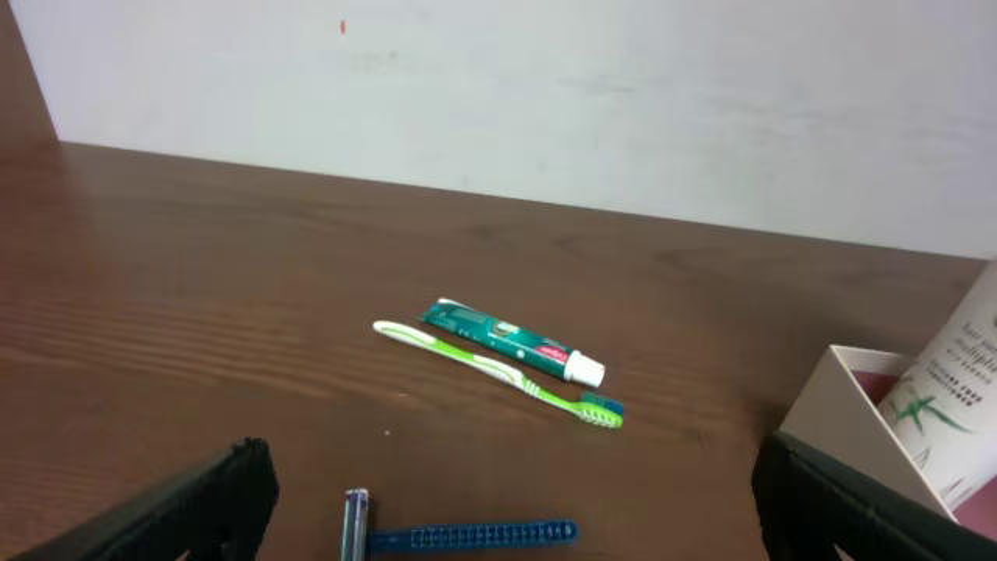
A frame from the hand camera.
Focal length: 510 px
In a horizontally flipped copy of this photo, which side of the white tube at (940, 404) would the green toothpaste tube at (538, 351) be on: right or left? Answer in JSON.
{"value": "right"}

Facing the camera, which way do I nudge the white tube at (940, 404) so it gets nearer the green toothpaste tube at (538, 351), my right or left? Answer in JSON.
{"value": "right"}

